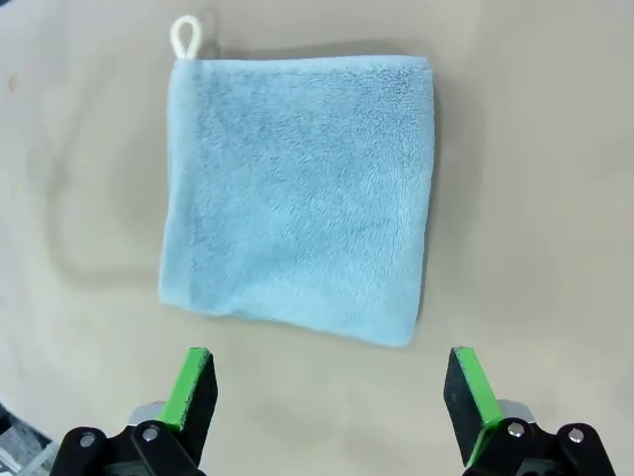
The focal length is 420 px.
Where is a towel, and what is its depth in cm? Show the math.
Location: (300, 193)
Endpoints: (268, 320), (313, 58)
Size in the image = √((313 - 268)² + (320 - 58)²) = 266 px
Real size ≈ 17.7 cm
Depth = focal length · real size / size in the image = 420 · 17.7 / 266 = 27.9 cm
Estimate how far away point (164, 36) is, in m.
0.27
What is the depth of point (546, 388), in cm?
25.3
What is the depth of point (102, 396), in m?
0.41
